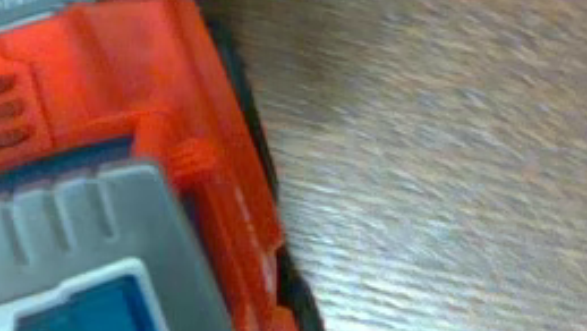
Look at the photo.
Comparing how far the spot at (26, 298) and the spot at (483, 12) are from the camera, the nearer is the spot at (26, 298).
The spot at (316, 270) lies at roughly 0.14 meters from the camera.
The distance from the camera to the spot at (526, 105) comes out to 0.14 meters.
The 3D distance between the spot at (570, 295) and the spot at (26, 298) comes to 0.11 meters.
